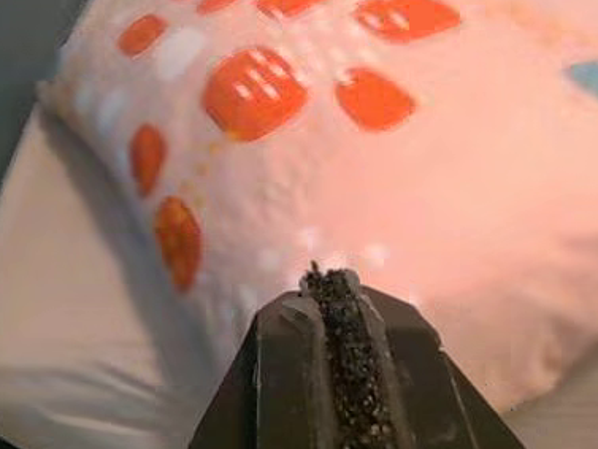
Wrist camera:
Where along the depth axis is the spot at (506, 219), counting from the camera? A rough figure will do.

14 inches

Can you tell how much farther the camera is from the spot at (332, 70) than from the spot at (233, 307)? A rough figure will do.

3 inches

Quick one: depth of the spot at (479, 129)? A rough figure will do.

15 inches

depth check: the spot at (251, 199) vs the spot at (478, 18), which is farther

the spot at (478, 18)

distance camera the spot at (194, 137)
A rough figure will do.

18 inches

